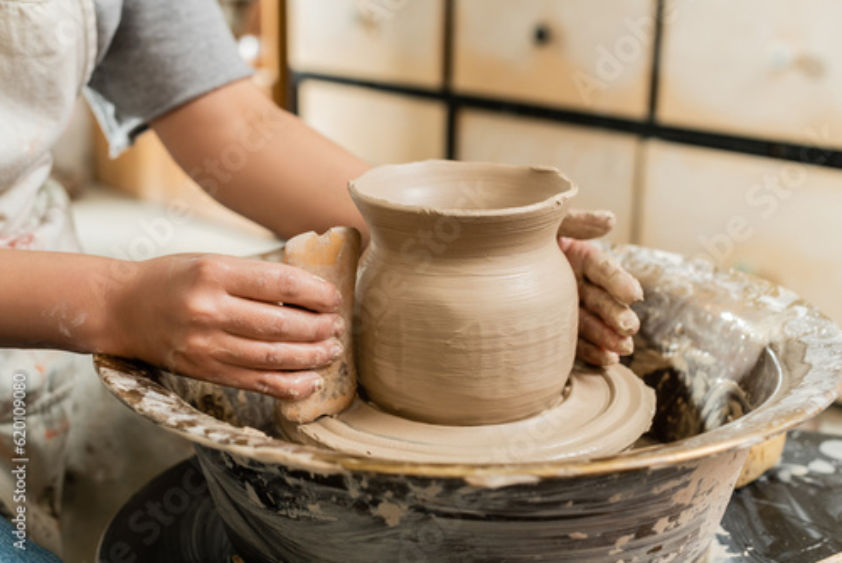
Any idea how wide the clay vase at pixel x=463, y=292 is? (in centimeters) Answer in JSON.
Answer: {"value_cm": 15.0}
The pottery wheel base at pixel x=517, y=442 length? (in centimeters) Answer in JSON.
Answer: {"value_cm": 25.1}
